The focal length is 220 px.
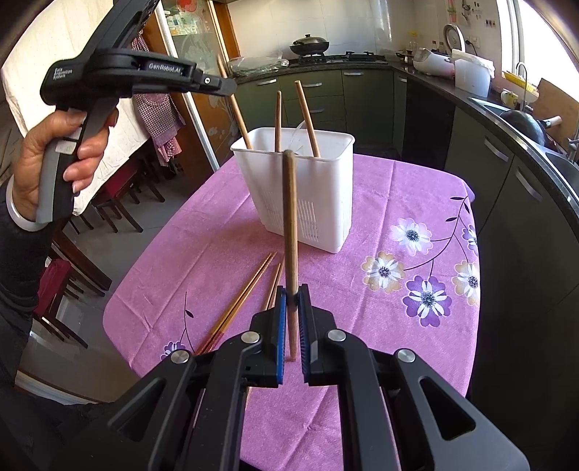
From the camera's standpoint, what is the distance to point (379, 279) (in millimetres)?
279

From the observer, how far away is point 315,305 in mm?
275

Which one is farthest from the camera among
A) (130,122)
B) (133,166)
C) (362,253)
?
(133,166)

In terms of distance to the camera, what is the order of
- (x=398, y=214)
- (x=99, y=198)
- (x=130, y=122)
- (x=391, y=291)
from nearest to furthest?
(x=391, y=291) < (x=398, y=214) < (x=130, y=122) < (x=99, y=198)

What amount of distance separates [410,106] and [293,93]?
86.6 centimetres

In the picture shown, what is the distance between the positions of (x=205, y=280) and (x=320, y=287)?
17.8cm

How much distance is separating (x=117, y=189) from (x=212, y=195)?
1.549 m

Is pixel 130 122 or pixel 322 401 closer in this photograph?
pixel 322 401

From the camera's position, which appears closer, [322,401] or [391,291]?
[322,401]

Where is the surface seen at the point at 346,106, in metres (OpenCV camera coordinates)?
(0.442, -1.004, 1.511)

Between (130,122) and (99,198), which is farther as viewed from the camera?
(99,198)

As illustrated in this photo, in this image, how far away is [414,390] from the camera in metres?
0.047

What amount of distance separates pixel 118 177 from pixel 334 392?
198.7 centimetres

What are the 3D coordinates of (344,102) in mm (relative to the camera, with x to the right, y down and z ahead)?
(426, -1028, 1479)

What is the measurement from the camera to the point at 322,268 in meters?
0.309

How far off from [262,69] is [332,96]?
1.956ft

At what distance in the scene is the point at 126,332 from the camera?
0.926 feet

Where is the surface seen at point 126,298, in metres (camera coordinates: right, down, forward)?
(-0.306, 0.117, 0.330)

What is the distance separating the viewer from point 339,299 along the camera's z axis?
0.274 metres

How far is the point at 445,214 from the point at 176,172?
2476mm

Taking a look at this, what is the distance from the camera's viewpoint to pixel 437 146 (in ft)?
2.943

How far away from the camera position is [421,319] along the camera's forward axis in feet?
0.753

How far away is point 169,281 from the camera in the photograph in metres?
0.340
